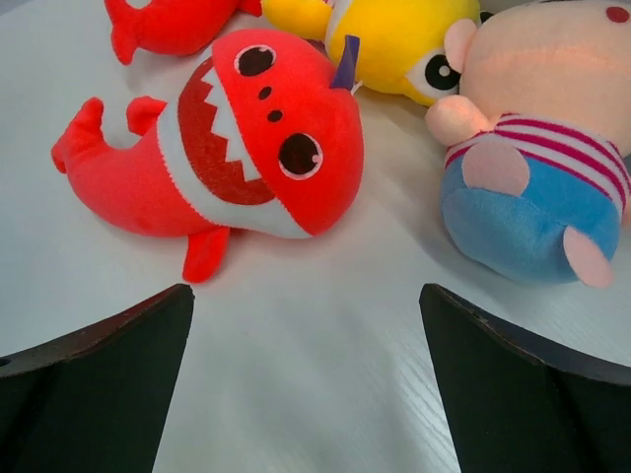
- farther target (the spot at (135, 41), the spot at (203, 404)): spot at (135, 41)
- nearest to cam (the spot at (508, 159)|the spot at (224, 300)): spot at (508, 159)
- viewer distance to the spot at (276, 73) (cm): 19.9
- estimated depth of the spot at (394, 35) (cm): 24.3
